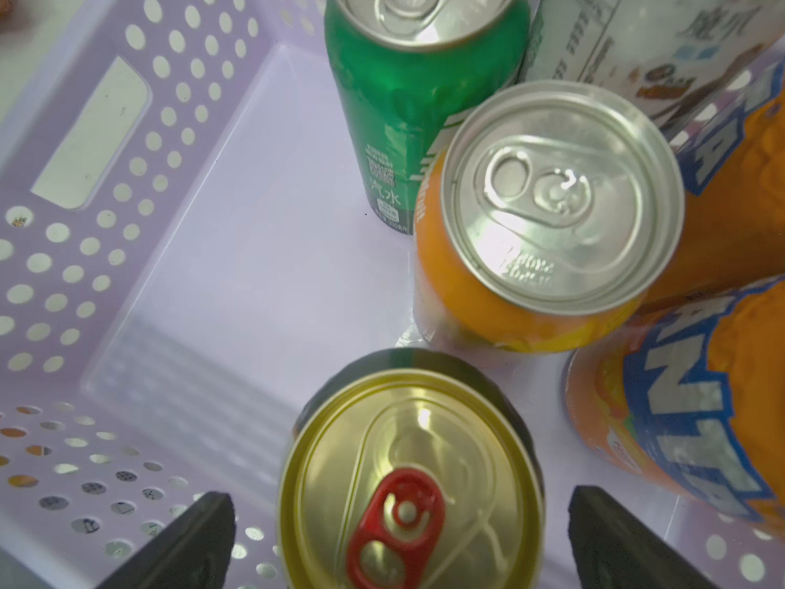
Prompt: How far must the fingertips go to be at the green can at <424, 32>? (Unit: centimeters)
Response: 11.8

Prompt: how should u move the fingers to reach the green-and-gold can at <413, 495> (side, height, depth)
(Unit: centimeters) Positive means left and up and forward.
Response: -0.7, 2.0, -1.2

Prompt: Please report the distance between the lens and the lavender basket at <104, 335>. (Unit: centimeters)
Response: 20.6

